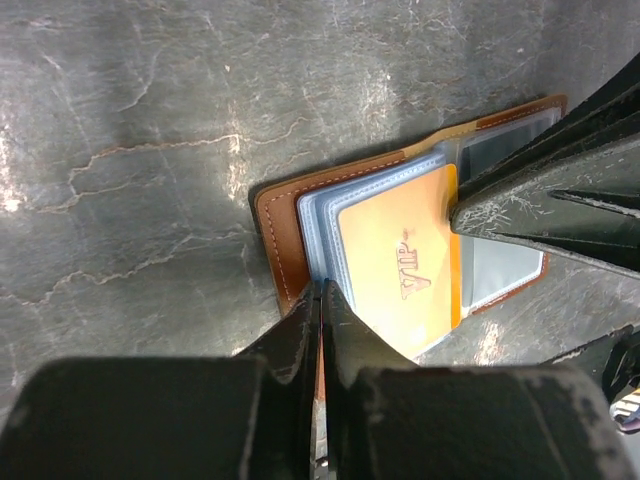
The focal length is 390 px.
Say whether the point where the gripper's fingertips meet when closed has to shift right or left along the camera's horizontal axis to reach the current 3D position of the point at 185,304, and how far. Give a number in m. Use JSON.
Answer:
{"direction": "left", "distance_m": 0.046}

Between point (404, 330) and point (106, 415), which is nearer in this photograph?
point (106, 415)

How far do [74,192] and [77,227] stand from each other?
1.0 cm

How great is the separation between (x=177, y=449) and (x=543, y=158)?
0.15 metres

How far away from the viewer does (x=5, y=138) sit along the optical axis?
0.313 feet

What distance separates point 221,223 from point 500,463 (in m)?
0.11

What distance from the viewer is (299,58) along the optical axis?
123mm

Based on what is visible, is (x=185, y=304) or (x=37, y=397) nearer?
(x=37, y=397)

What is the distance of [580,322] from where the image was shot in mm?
293

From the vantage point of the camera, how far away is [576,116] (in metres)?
0.14

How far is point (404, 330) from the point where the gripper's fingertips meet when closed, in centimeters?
4.8

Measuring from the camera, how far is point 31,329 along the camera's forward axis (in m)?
0.11

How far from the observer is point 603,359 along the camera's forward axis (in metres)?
0.34

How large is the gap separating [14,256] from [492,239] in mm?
158

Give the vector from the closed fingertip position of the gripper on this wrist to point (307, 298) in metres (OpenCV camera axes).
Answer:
(-0.004, -0.001, -0.025)

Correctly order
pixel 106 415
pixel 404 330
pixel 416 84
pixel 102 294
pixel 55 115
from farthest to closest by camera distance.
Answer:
pixel 404 330 → pixel 416 84 → pixel 102 294 → pixel 55 115 → pixel 106 415

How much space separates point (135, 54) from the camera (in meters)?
0.10

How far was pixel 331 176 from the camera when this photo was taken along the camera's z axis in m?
0.14

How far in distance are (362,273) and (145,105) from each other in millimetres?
92

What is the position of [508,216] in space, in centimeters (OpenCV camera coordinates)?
(6.9, -0.9, 14.7)

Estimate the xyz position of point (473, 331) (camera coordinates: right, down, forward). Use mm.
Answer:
(85, 52, 226)

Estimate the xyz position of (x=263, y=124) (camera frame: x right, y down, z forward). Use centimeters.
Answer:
(-2.0, -3.7, 12.5)

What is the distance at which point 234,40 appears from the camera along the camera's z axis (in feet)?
0.37

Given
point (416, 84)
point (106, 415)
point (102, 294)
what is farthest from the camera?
point (416, 84)

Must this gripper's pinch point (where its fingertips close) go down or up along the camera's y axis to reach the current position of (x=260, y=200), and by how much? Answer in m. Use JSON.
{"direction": "up", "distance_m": 0.033}

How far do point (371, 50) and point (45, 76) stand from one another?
3.77 inches
